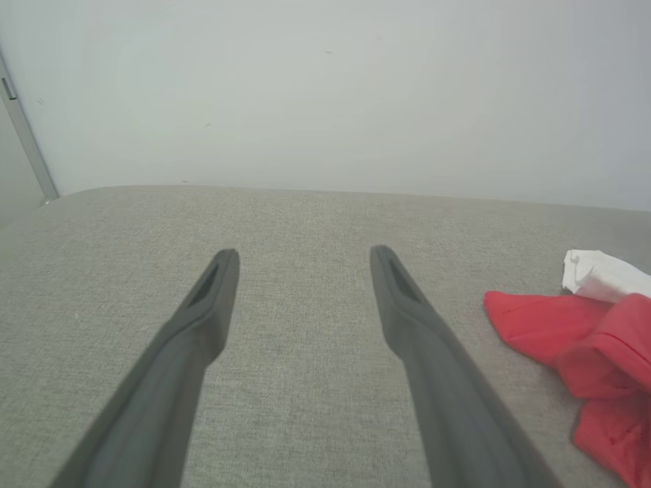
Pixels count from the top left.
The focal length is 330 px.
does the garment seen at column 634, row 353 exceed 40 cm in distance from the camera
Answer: No.
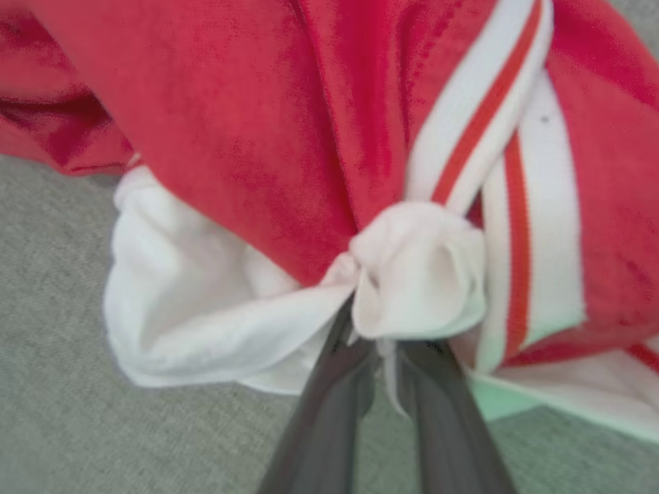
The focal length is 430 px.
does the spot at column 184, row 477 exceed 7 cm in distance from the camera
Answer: Yes.
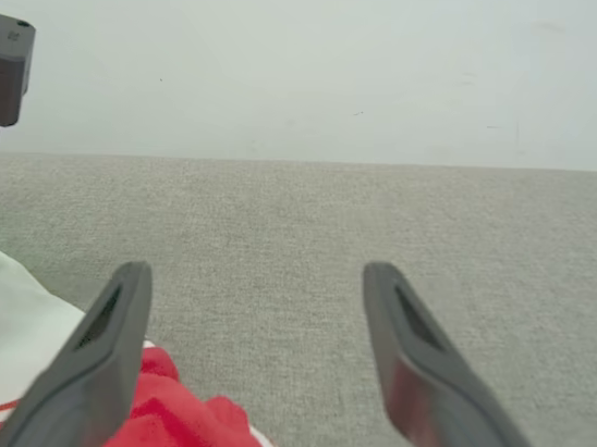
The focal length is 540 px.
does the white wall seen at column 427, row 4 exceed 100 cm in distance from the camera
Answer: No.
